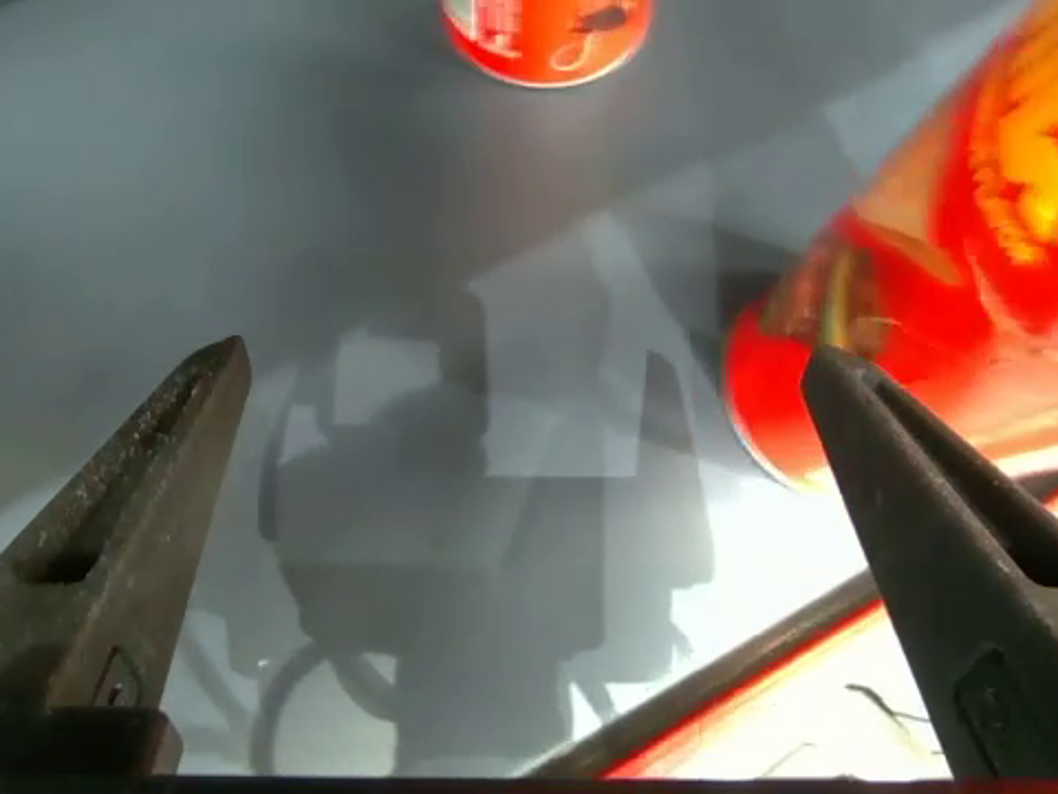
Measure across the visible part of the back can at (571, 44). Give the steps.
Real span ≈ 5.6 cm
Opposite edges: (455, 44), (640, 44)
Span in pixels = 640 - 455 = 185 px
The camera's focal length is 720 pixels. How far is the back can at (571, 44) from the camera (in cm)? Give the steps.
Distance from the camera = focal length * real span / span in pixels = 720 * 5.6 / 185 = 21.8 cm
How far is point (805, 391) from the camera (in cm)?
12.9
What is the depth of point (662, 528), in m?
0.185
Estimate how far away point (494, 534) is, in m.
0.186
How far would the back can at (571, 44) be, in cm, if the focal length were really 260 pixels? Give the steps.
Distance from the camera = focal length * real span / span in pixels = 260 * 5.6 / 185 = 7.9 cm
